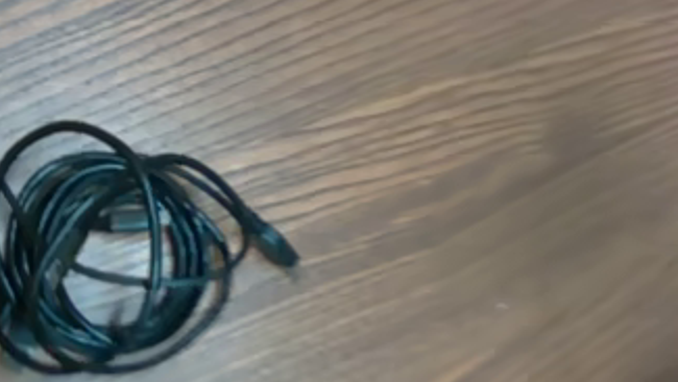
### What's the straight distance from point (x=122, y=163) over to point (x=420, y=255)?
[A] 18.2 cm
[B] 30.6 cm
A

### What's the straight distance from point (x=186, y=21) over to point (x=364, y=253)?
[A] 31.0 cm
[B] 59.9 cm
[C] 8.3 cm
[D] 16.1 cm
D

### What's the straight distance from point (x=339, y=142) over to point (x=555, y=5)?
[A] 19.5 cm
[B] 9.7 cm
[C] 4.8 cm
A

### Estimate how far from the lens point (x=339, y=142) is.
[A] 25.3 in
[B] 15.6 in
B

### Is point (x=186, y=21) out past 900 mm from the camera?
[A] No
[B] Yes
A

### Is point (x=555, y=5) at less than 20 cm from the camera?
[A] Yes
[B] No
B

